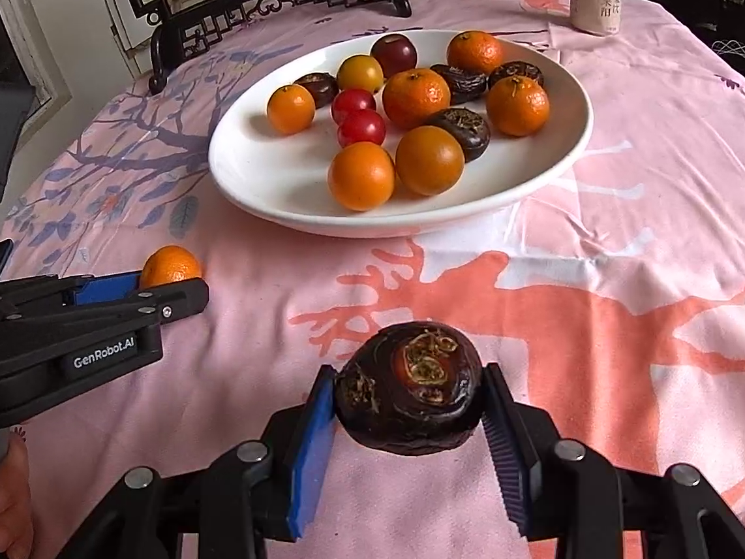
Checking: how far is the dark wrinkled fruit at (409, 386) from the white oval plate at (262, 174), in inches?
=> 7.7 inches.
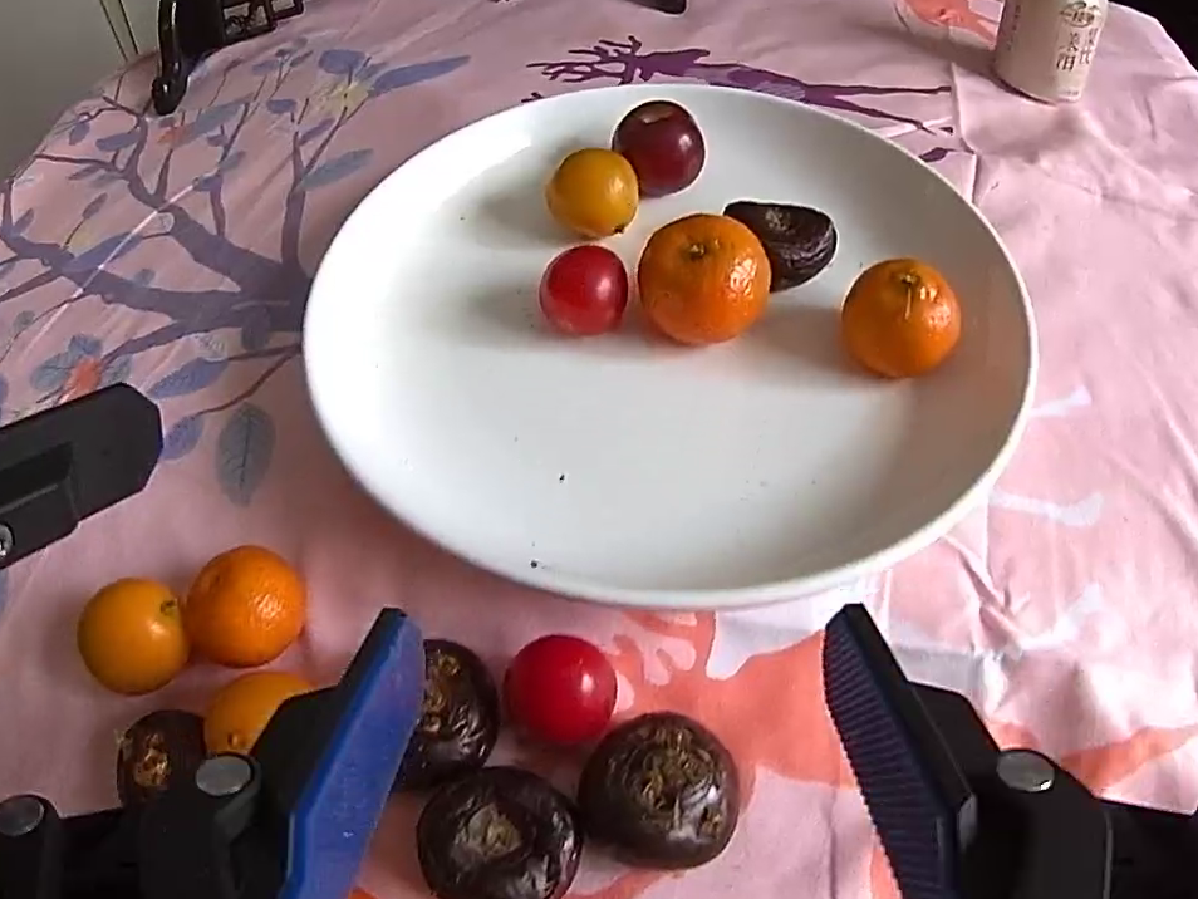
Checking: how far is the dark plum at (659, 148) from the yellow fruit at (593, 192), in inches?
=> 1.4 inches.
